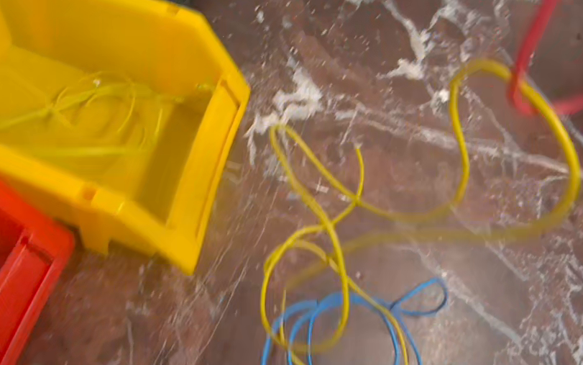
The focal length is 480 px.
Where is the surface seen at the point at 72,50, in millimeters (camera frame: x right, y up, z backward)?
(-150, 84, -306)

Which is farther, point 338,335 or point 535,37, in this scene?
point 535,37

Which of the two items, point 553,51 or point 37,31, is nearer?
point 37,31

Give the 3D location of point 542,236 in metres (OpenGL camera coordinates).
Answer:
(0.171, -0.032, -0.366)

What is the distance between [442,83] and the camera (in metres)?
0.401

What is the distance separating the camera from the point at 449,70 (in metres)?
0.409

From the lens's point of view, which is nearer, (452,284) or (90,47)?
(90,47)

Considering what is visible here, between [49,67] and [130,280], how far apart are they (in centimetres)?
15.2

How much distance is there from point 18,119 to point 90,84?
52mm

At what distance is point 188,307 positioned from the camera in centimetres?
28.2

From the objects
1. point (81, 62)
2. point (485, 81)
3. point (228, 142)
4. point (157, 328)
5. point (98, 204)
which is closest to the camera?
point (98, 204)

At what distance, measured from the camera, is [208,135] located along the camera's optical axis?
0.931 ft

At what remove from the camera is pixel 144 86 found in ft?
1.056

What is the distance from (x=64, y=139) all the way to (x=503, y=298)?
29.9 centimetres

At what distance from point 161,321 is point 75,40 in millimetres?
174

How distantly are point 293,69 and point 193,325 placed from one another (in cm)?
19.0

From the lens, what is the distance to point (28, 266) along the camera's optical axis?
230 millimetres

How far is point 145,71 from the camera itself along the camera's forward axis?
0.308m

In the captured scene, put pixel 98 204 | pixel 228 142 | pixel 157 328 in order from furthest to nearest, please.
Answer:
pixel 228 142 > pixel 157 328 > pixel 98 204

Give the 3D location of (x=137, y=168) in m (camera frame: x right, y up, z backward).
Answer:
(-0.101, 0.009, -0.304)

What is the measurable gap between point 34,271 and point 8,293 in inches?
0.60

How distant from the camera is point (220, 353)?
278 mm

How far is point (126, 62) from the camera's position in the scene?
1.001 ft
